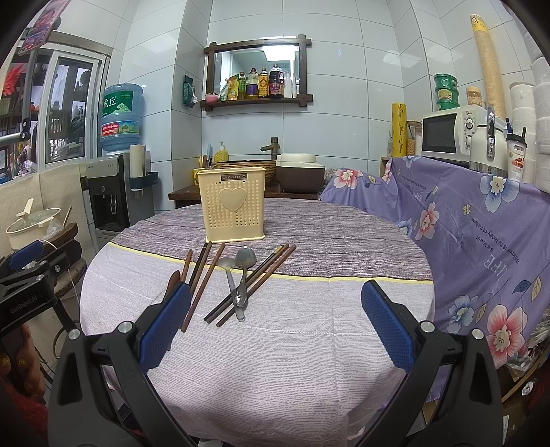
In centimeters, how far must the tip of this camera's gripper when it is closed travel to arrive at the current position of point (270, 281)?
19.6

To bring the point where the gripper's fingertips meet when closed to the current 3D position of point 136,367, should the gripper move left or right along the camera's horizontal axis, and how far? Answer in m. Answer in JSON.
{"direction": "left", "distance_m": 0.043}

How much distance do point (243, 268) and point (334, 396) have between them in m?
0.255

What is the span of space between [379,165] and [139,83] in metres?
1.710

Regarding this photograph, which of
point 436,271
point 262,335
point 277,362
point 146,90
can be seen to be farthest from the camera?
point 146,90

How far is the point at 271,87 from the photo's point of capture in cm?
113.6

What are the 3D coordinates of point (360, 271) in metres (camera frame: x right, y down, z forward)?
(0.144, 0.084, 0.330)

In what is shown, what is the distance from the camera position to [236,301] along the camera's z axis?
263 millimetres

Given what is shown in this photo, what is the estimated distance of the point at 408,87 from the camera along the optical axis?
103.0cm

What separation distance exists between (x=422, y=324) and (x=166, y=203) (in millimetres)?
1299

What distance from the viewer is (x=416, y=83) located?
91.4 centimetres

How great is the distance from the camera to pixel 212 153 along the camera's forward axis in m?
1.414

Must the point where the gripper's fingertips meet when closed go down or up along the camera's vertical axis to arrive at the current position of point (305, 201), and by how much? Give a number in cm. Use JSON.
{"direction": "up", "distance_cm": 11.5}

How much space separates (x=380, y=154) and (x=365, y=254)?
1205mm

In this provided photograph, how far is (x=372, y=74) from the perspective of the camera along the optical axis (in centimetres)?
111.1

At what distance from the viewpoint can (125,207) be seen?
899 millimetres

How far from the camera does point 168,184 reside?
1.102m

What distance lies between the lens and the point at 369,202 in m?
0.896

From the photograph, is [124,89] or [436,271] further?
[124,89]

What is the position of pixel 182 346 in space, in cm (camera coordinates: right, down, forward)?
(-10.3, 13.6, 18.7)

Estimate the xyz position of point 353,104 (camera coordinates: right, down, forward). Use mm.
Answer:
(532, -804, 1213)

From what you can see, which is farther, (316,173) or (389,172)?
(389,172)

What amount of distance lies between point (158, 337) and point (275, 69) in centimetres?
146.1

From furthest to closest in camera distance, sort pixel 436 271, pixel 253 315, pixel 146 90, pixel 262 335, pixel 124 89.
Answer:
1. pixel 146 90
2. pixel 124 89
3. pixel 436 271
4. pixel 253 315
5. pixel 262 335

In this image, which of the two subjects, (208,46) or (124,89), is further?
(208,46)

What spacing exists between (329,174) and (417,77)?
3.088 ft

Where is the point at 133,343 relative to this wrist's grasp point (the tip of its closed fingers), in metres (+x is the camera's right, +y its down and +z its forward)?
(-0.054, 0.008, -0.074)
